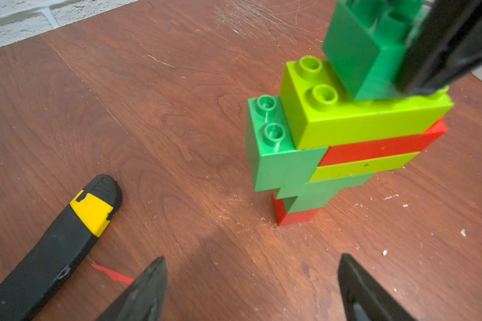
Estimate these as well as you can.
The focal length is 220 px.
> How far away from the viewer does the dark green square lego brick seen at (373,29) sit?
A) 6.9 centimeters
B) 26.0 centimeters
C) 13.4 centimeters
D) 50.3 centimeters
A
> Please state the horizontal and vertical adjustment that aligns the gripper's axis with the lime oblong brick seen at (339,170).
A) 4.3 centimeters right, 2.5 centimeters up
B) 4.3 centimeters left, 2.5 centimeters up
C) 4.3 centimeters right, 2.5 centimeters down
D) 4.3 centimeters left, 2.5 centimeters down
A
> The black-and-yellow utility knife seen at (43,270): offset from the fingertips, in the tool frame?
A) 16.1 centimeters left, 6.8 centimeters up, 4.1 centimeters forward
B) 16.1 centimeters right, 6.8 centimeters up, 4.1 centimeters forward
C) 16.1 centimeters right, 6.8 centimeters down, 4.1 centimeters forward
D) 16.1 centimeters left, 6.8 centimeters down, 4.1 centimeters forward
D
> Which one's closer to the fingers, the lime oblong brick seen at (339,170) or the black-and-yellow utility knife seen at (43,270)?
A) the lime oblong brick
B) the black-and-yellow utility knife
A
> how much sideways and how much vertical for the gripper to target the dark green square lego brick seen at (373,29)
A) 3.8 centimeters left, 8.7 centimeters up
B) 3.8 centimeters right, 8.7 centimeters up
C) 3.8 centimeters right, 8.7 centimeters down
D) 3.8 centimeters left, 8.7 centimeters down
B
